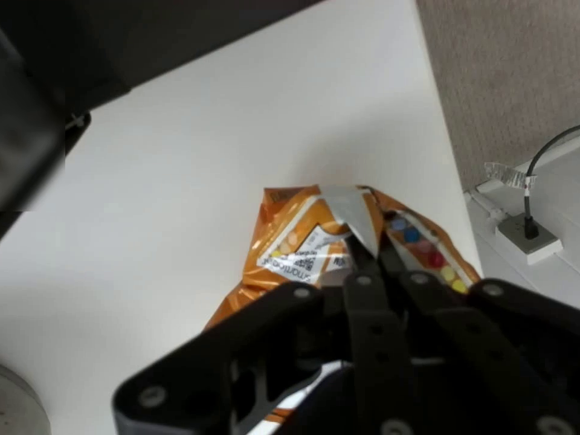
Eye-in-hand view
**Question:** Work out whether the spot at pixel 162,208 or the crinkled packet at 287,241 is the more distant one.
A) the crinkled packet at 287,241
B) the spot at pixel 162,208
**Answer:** B) the spot at pixel 162,208

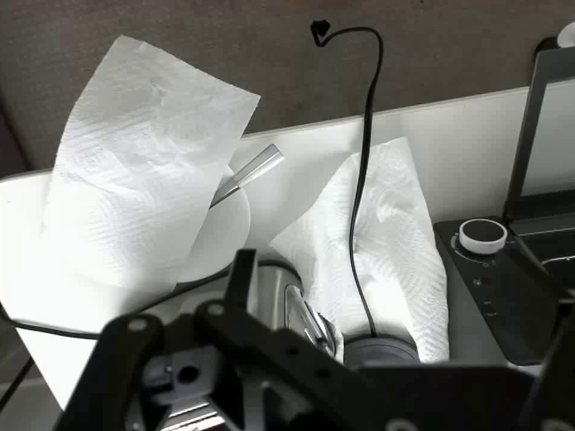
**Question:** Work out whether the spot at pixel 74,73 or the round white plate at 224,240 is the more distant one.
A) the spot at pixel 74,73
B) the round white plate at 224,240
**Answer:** A) the spot at pixel 74,73

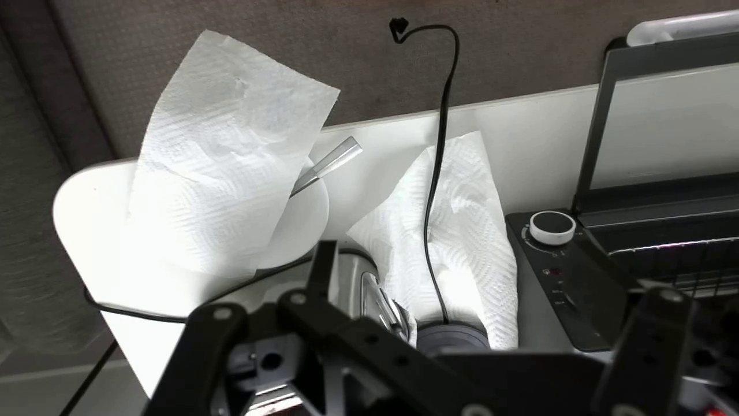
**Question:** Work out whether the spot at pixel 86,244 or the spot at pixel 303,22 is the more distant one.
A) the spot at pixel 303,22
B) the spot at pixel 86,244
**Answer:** A) the spot at pixel 303,22

